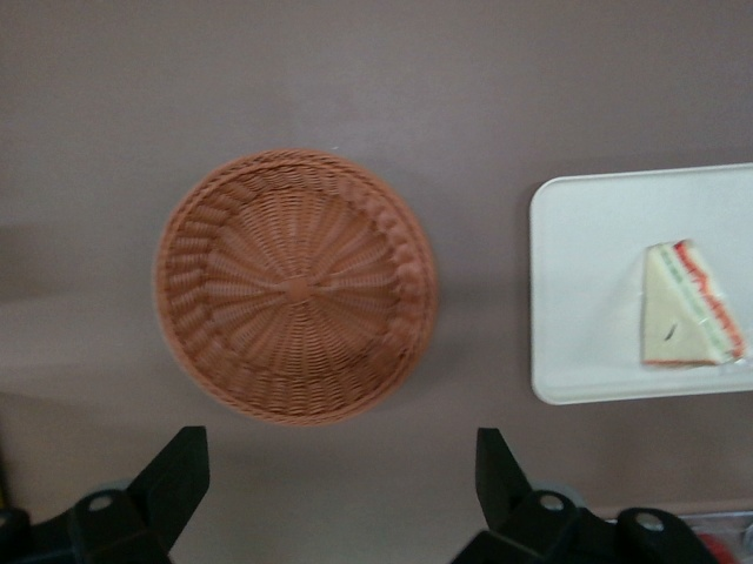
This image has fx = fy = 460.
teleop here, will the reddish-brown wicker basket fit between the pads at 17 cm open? No
